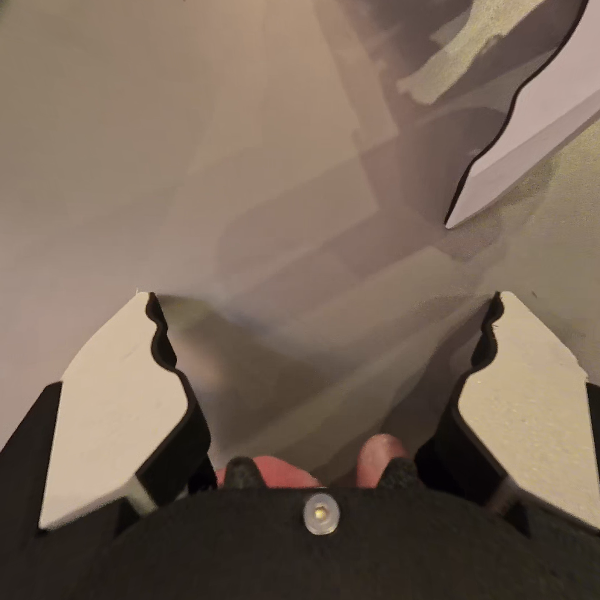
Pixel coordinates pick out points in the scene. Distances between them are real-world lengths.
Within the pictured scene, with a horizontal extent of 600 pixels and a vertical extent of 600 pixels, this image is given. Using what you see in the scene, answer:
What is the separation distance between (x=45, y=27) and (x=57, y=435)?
7.40 inches

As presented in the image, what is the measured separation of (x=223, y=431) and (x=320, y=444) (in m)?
0.042

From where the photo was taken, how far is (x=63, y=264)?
14.4cm

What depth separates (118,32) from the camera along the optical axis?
0.150 m

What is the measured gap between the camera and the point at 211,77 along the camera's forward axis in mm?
145

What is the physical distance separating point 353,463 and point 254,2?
0.213 metres

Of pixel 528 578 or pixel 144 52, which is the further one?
pixel 144 52

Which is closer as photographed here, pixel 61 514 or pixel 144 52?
pixel 61 514

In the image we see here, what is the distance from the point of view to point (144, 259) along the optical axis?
141 mm

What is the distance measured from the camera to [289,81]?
0.464 ft

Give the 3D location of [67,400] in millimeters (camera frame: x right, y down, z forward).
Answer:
(-54, 24, 77)

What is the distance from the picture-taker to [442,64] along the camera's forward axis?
136mm

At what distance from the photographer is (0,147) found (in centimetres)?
15.0

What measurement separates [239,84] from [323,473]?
0.581ft

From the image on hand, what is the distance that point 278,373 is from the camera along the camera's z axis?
0.433ft

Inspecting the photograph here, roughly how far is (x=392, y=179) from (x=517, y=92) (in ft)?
0.169

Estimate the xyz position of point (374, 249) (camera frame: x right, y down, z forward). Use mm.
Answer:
(34, -22, 132)

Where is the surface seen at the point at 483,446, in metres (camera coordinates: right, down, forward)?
(0.038, 0.030, 0.059)

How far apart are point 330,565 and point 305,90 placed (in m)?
0.166

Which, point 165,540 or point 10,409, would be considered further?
point 10,409

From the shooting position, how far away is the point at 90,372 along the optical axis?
3.30 inches
